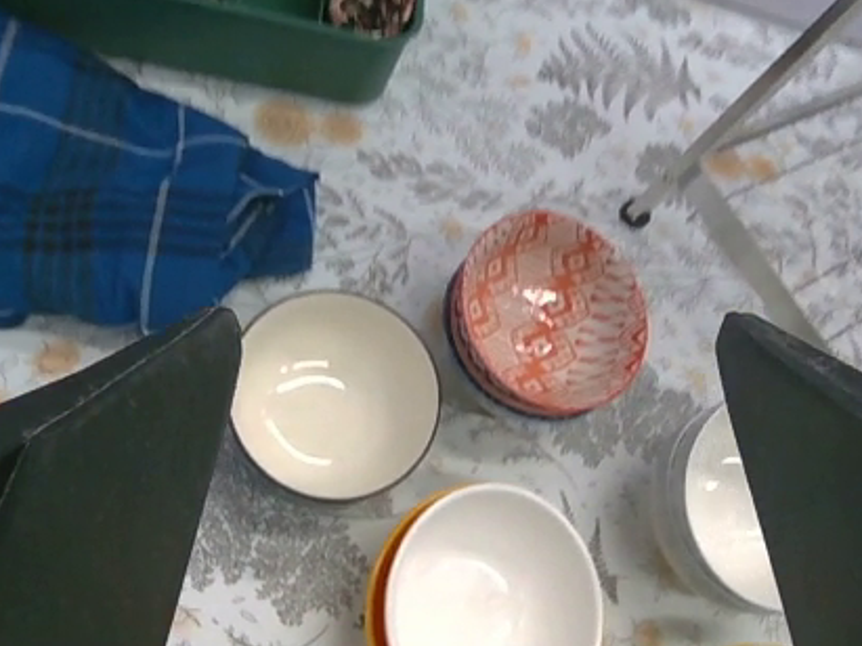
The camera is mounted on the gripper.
With 15 inches more along my pointing direction, would I still be short of the red-white patterned bowl at (550, 305)? Answer: No.
Is the white bowl at (336, 410) less than 24 inches away from the gripper tips or not? Answer: Yes.
Relative to where the hand is now, is the red-white patterned bowl at (550, 305) left or right? Answer: right
